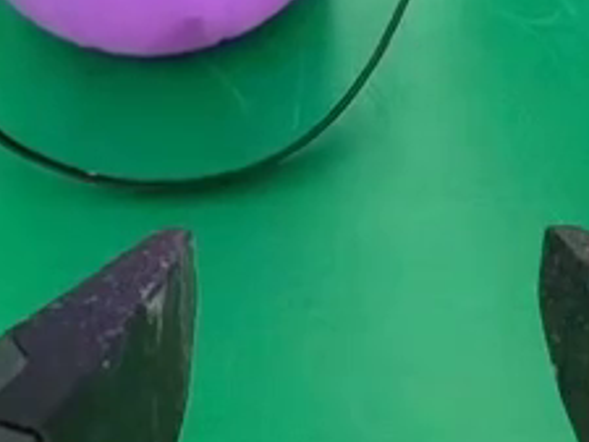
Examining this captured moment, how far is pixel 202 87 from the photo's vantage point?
33.3 cm

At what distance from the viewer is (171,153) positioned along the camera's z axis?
31.9 cm

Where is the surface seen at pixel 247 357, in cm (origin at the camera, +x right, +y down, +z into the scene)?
(-1.6, 4.4, 28.4)

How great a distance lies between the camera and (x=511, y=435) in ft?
0.891

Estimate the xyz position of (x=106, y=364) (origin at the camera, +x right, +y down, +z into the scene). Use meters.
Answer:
(-0.016, 0.012, 0.072)

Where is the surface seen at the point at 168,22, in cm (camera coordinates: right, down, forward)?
(-4.5, -7.2, 30.0)

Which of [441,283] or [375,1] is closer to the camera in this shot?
[441,283]

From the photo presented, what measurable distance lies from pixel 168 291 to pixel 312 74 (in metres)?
0.255

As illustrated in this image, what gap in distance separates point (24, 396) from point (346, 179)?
0.829 feet

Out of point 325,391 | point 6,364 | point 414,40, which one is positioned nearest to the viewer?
point 6,364

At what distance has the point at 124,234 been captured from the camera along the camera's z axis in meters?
0.305

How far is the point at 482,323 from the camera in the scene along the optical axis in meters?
0.288

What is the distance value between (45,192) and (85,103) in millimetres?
41

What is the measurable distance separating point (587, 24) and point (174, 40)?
17.0 cm

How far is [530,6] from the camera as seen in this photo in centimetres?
35.1

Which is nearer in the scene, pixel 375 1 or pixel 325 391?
pixel 325 391

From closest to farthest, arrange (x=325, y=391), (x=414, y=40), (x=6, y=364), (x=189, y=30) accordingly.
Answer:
(x=6, y=364) → (x=325, y=391) → (x=189, y=30) → (x=414, y=40)

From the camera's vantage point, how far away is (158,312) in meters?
0.085

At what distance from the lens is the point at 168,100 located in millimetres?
331

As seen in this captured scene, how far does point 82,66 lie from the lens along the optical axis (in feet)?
1.111

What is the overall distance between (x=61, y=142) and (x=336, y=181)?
0.347ft

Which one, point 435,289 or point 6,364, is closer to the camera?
point 6,364
